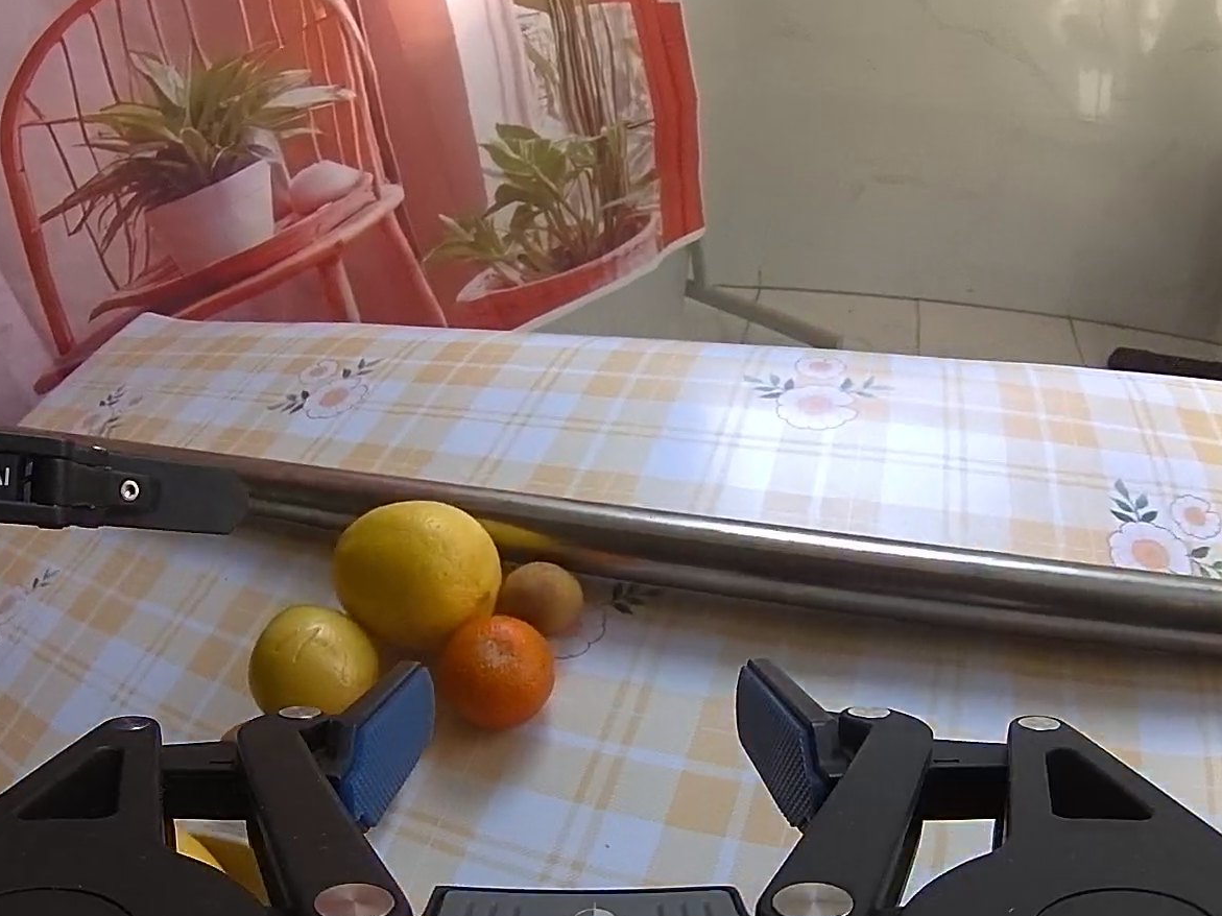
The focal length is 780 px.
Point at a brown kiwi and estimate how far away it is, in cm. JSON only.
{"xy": [541, 596], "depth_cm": 27.2}
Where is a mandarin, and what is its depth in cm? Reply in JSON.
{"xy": [497, 669], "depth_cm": 24.3}
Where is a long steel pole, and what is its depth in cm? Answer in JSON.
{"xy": [831, 562], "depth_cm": 25.4}
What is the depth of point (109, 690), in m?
0.29
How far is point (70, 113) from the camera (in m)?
0.55
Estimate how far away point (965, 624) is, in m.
0.24
